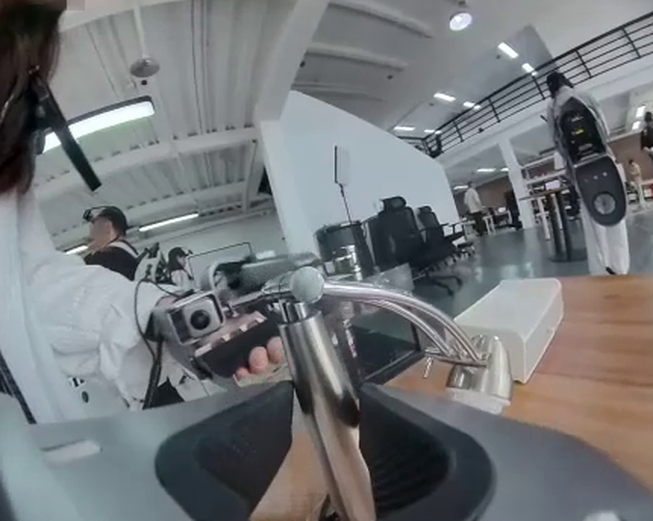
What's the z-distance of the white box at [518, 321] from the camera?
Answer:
about 29 centimetres
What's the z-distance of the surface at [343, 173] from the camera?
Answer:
about 249 centimetres
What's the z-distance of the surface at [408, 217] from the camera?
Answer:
about 269 centimetres
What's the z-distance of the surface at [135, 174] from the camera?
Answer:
about 274 centimetres
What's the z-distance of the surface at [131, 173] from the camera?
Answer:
about 266 centimetres
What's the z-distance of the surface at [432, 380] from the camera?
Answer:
about 36 centimetres
